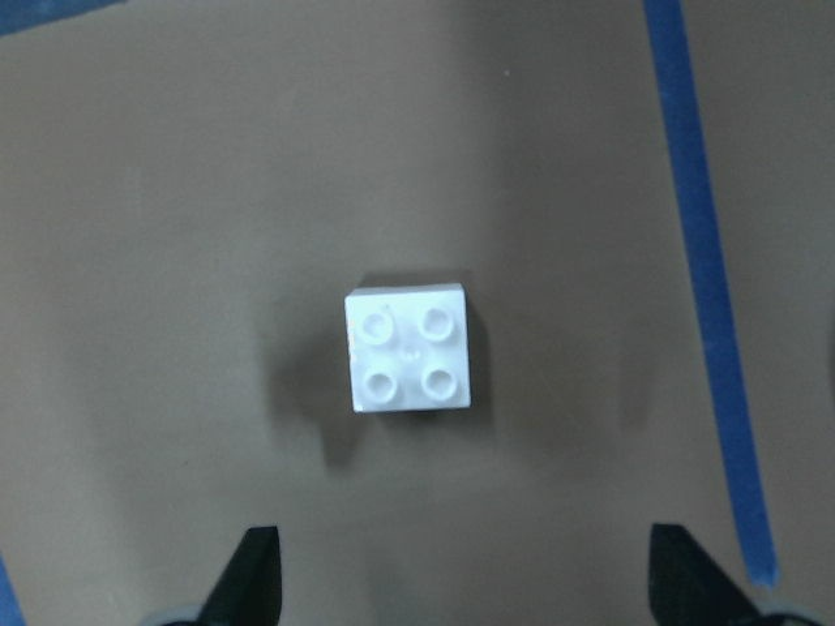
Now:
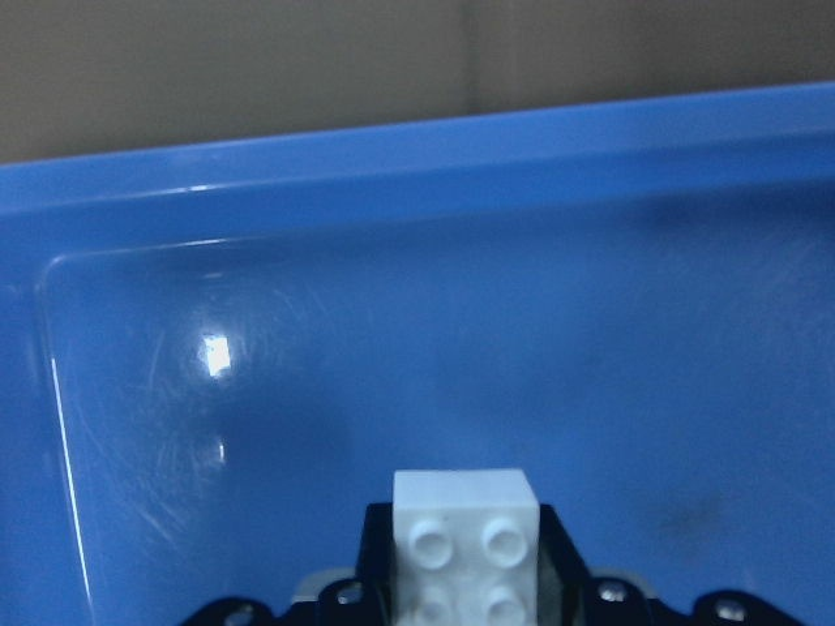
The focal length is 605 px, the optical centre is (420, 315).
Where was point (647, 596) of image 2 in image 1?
on the gripper
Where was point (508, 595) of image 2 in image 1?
moved
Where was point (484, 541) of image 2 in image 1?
moved
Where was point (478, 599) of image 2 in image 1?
moved
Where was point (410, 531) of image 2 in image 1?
moved
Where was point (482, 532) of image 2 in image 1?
moved
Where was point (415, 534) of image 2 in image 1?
moved
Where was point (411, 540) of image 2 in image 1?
moved
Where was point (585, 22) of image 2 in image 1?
out of view
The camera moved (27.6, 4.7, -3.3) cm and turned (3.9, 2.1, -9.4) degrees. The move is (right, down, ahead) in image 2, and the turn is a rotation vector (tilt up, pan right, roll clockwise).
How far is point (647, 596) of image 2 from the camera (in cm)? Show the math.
Same point in image 1: it moves with the camera, so can't triangulate
Estimated depth ≈ 11.6 cm
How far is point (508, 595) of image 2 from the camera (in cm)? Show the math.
Same point in image 1: it moved, so can't triangulate
Estimated depth ≈ 13.3 cm
